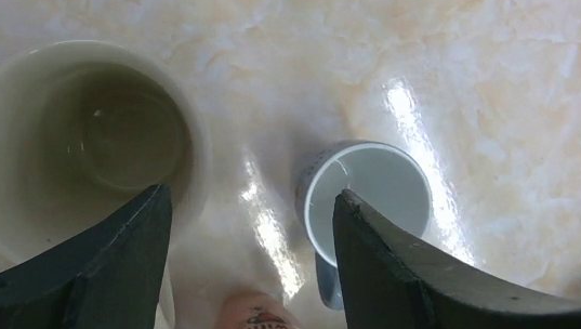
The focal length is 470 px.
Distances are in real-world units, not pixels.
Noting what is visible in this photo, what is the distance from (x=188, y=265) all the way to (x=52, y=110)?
140 millimetres

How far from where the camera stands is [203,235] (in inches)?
12.51

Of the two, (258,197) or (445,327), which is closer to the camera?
(445,327)

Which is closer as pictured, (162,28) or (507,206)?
(162,28)

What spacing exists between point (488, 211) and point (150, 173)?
24.4 cm

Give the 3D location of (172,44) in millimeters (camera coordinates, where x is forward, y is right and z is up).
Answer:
(299, -78, 79)

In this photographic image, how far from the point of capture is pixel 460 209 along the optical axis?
0.353 metres

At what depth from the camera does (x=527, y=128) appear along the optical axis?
35.6 cm

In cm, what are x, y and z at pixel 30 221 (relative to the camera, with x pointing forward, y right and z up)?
(18.6, -10.8, -2.4)

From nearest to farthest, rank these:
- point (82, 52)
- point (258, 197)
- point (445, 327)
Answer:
point (445, 327)
point (82, 52)
point (258, 197)

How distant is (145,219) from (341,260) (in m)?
0.058

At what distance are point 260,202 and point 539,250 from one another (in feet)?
0.704

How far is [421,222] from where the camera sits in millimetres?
253

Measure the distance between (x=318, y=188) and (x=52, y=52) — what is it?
0.140 meters

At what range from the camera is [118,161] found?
29.5 cm

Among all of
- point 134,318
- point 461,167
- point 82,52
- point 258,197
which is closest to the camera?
point 134,318

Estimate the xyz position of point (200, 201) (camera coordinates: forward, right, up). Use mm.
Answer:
(179, -35, -14)

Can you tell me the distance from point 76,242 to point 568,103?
369 mm

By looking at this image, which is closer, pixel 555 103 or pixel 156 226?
pixel 156 226

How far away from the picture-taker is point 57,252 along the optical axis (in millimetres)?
89

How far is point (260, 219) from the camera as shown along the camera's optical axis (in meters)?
0.324

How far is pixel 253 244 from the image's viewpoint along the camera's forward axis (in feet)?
1.067

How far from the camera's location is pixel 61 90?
225 mm
